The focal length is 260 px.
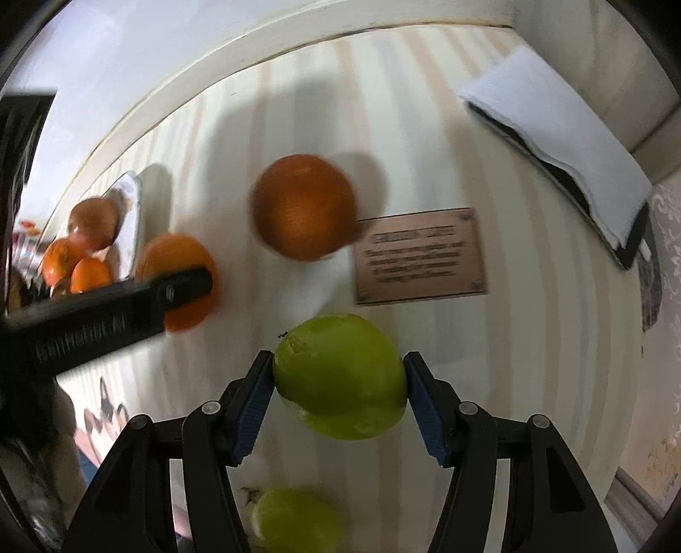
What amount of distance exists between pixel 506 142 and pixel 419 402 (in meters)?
0.16

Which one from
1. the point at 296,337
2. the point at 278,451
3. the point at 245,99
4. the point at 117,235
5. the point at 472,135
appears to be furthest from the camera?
the point at 117,235

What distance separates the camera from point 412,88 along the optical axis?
139 mm

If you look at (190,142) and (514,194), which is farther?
(190,142)

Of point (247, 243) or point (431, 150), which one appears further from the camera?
point (247, 243)

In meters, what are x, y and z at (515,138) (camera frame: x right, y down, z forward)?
(0.107, -0.091, 0.113)

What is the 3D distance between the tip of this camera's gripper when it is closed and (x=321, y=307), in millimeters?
33

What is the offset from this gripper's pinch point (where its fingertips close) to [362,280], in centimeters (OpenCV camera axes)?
(1.2, -4.1, 1.1)

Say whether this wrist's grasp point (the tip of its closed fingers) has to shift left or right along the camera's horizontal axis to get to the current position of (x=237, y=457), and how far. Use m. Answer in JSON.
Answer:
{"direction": "left", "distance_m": 0.030}

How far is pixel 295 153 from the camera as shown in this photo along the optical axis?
158 millimetres

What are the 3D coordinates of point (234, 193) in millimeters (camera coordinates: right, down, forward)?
(-75, -69, 170)

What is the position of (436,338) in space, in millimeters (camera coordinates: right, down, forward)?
(50, 25, 127)

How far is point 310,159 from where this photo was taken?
4.15 inches

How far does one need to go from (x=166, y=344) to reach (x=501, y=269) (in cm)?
24.4

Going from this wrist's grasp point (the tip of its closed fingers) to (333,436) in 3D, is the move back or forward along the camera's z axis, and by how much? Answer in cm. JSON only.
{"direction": "back", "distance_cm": 2.9}

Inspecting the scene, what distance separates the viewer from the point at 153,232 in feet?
0.65

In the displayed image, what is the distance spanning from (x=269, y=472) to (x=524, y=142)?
270 mm

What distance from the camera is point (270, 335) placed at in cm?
15.3

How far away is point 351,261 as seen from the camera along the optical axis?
14.3cm

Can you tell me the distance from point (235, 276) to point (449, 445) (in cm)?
15.3

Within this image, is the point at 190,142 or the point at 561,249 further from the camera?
the point at 190,142

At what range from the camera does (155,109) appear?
20.1 cm

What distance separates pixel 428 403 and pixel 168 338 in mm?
198

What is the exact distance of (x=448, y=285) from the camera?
0.419 feet

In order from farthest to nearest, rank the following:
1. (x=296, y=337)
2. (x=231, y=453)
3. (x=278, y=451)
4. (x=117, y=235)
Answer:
1. (x=117, y=235)
2. (x=278, y=451)
3. (x=296, y=337)
4. (x=231, y=453)

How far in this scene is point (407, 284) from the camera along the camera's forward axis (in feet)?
0.44

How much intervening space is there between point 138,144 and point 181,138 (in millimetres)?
114
